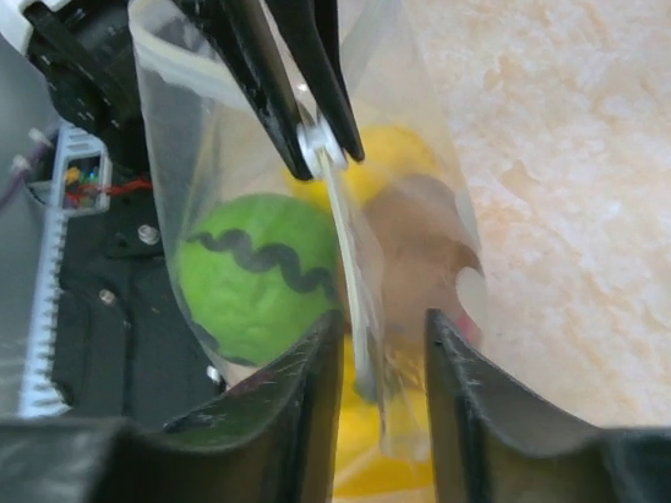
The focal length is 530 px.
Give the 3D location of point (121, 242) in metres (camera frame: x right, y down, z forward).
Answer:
(-0.159, -0.007, 0.419)

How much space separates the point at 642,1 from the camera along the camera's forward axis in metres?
0.511

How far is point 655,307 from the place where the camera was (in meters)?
0.364

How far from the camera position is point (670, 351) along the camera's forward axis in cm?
34.8

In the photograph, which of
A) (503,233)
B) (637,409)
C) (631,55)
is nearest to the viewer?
(637,409)

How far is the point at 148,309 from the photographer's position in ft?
1.300

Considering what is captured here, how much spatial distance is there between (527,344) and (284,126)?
11.12 inches

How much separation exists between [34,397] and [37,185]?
178mm

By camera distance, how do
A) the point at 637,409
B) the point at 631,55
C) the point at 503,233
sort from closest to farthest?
the point at 637,409
the point at 503,233
the point at 631,55

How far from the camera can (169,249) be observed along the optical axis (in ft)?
1.341

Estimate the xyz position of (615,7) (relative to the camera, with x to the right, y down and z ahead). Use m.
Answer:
(0.287, -0.251, 0.509)

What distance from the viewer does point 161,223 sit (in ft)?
1.379

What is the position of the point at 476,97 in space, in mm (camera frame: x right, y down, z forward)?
(129, -140, 469)

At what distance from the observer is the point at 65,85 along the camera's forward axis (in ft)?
1.111

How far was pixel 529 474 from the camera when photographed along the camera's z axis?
0.149ft

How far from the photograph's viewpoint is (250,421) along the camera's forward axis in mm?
77

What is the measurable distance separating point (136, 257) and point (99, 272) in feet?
0.090

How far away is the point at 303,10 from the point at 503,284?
12.14 inches

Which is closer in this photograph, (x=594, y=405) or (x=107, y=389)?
(x=594, y=405)

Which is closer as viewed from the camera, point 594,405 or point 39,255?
point 594,405

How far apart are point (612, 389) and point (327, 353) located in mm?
305

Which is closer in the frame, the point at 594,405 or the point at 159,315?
the point at 594,405

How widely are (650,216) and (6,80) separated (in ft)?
1.904
